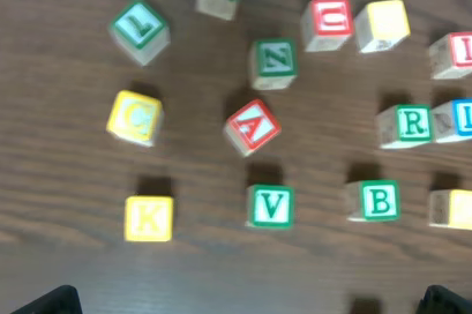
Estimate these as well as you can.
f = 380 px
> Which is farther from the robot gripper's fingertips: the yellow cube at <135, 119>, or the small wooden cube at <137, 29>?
small wooden cube
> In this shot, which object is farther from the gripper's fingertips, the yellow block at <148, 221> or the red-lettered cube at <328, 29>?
red-lettered cube
